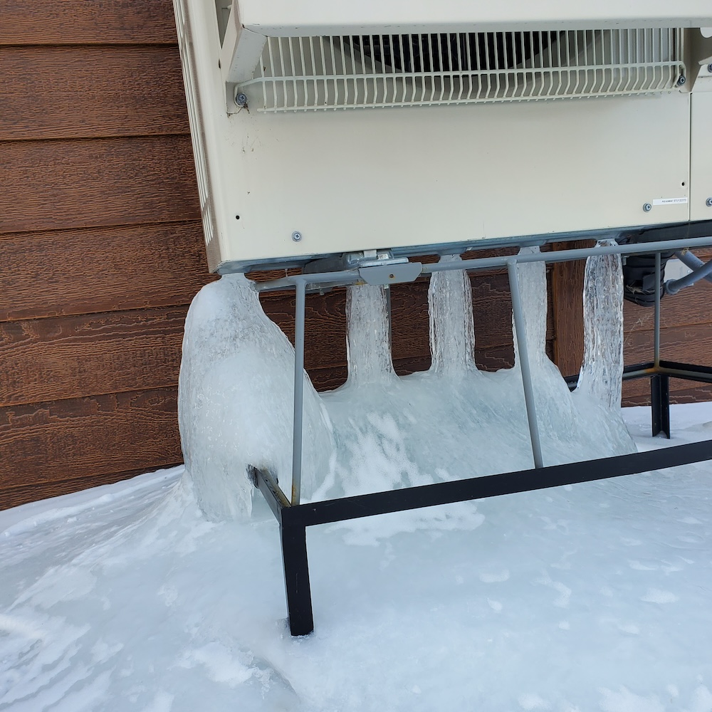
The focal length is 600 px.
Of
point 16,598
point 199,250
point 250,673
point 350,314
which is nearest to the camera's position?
point 250,673

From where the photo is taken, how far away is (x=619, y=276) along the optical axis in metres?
1.43

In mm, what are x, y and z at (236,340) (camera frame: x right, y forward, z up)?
(-236, 1186, 30)

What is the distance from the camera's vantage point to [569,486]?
1.23m

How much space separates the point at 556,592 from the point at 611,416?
27.9 inches

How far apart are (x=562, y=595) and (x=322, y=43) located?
2.72 ft

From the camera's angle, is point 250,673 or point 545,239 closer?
point 250,673

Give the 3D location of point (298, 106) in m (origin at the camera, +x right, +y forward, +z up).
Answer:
(-0.08, 0.82, 0.34)

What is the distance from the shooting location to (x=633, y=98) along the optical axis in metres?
0.94

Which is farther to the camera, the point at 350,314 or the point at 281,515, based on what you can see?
the point at 350,314

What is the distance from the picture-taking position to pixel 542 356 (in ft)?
4.77

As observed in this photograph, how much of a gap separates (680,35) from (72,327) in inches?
56.6

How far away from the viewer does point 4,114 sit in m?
1.45

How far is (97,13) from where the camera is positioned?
1.48 m

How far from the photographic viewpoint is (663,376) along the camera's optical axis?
1.65m

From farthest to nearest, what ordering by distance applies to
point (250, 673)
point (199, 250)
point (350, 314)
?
point (199, 250)
point (350, 314)
point (250, 673)

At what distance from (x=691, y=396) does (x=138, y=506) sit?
177cm

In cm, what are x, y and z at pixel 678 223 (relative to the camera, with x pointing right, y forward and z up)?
(57, 106, 23)

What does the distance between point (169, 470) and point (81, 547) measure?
0.45m

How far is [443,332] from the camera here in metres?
1.43

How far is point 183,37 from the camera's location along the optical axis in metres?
1.01

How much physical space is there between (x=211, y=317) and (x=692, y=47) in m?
0.93
